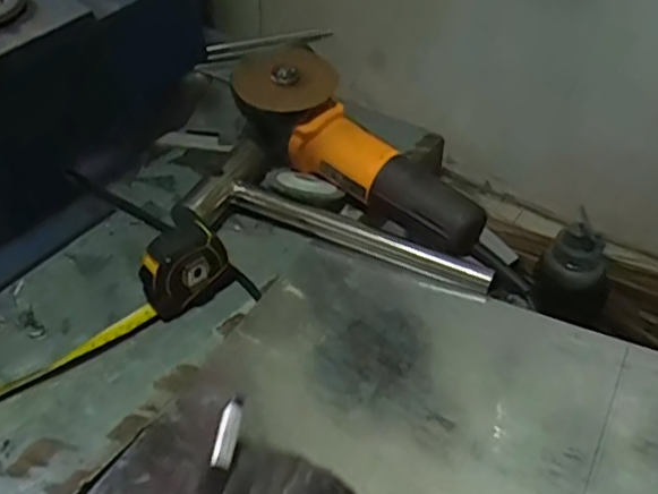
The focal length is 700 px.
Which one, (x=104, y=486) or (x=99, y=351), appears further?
(x=99, y=351)

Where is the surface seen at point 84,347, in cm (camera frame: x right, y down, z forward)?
(-20.1, 8.2, 57.0)

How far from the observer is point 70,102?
68.0 cm

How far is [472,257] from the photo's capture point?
0.622 metres

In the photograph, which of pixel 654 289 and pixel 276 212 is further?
pixel 654 289

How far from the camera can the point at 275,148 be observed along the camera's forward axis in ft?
2.412

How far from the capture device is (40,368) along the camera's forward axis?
0.555m

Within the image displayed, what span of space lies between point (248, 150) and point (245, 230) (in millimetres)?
88

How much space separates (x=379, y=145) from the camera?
668 mm

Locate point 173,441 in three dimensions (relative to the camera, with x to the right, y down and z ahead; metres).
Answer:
(-0.109, 0.136, 0.488)

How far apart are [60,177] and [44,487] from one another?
1.046 feet

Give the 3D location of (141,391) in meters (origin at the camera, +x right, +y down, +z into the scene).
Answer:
(-0.146, 0.112, 0.540)

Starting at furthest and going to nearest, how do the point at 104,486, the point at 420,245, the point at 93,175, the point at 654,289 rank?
the point at 654,289 → the point at 93,175 → the point at 420,245 → the point at 104,486

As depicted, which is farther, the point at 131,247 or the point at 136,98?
the point at 136,98

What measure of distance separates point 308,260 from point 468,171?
957mm

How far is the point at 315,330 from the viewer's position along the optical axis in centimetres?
57.2

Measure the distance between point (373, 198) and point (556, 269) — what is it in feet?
1.610

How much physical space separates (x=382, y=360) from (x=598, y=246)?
572 millimetres

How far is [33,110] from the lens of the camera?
0.653m

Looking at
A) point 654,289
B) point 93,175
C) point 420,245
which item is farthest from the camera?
point 654,289

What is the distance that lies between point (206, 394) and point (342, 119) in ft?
1.057

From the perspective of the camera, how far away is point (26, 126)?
0.654 m

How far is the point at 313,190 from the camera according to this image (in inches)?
26.24
